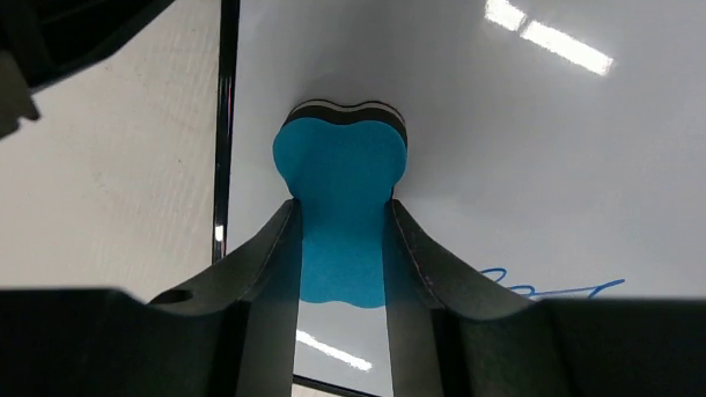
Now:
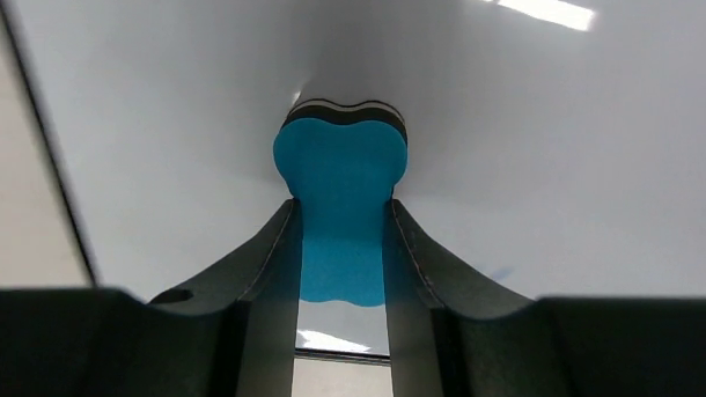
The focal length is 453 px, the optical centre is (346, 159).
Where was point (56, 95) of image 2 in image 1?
[241, 143]
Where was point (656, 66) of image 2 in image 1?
out of view
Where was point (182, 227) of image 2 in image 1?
hidden
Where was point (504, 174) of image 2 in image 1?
[650, 289]
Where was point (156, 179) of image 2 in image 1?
hidden
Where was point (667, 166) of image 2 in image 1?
out of view
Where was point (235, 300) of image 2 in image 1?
on the gripper
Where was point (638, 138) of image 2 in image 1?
out of view
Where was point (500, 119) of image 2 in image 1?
[665, 244]
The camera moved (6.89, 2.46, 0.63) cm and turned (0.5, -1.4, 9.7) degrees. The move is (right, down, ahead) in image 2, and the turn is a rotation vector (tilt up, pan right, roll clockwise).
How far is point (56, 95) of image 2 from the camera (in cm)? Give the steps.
Match in image 1: (241, 143)
Lens distortion: small
Corrected for the turn = (241, 143) rotated by (-0.5, 1.4, -9.7) degrees = (252, 164)
Disparity in x = 252 - 56 = 196 px
Pixels from centre = 252 - 346 = -94 px
Depth = (focal length * move right - pixels from centre * move ahead) / disparity = (453 * 6.89 - (-94) * 0.63) / 196 = (3121.17 - (-59.22)) / 196 = 3180.39 / 196 = 16.2 cm
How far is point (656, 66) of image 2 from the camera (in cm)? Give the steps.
Match in image 1: out of view, so can't triangulate
Estimated depth ≈ 13.6 cm
